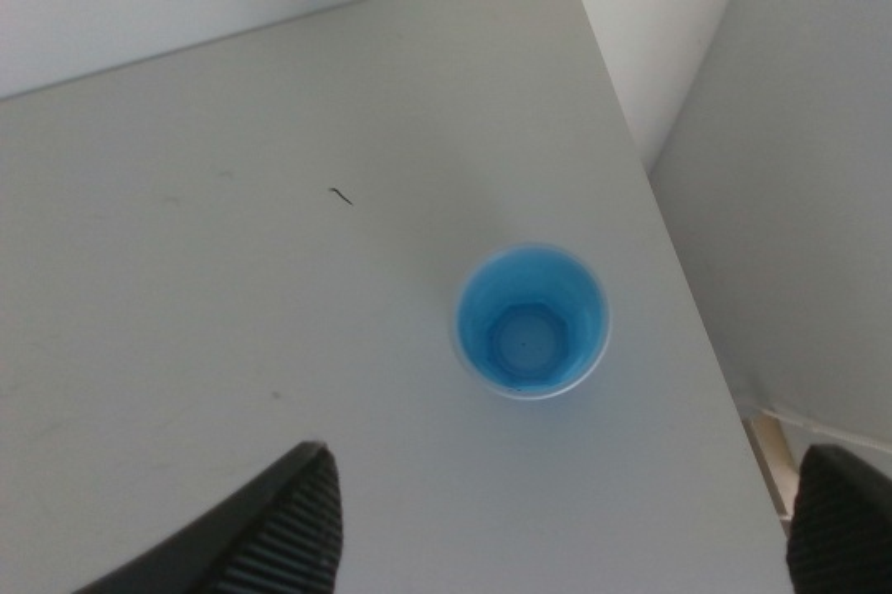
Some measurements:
### you're the gripper. is the smooth blue plastic cup less than 20 cm from your fingertips?
(A) No (B) Yes
A

